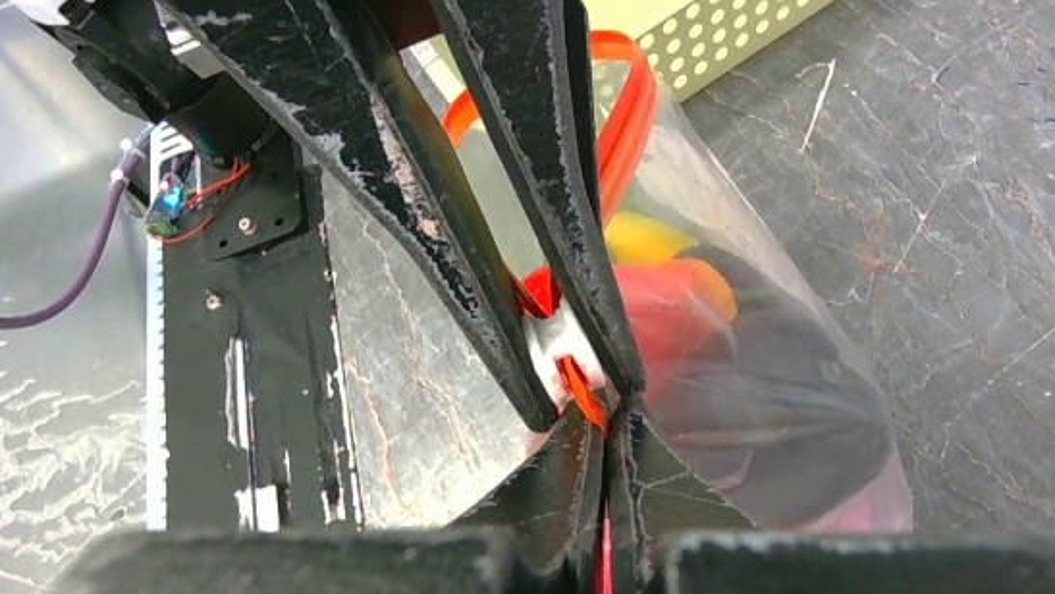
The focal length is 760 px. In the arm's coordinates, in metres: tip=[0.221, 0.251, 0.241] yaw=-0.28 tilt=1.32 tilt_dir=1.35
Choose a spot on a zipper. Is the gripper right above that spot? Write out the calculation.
Zipper: at (575, 386)
Spot straight below the gripper: (607, 390)
Offset right in the picture ≈ 0.002 m
Offset up in the picture ≈ -0.010 m
Picture right, in the arm's axes = (cos(yaw), sin(yaw)) = (cos(-0.28), sin(-0.28)) = (0.961, -0.276)
Picture up, in the arm's axes = (-sin(yaw), cos(yaw)) = (0.276, 0.961)
Move = offset right * picture right + offset up * picture up = 0.002 * (0.961, -0.276) + (-0.010) * (0.276, 0.961) = (-0.001, -0.010) m
Target = tip + move = (0.221, 0.251) + (-0.001, -0.010) = (0.220, 0.241) m
Length of the move = sqrt((-0.001)^2 + (-0.010)^2) = 0.010 m
Lined up (within 0.02 m)? 0.010 < 0.02, so yes
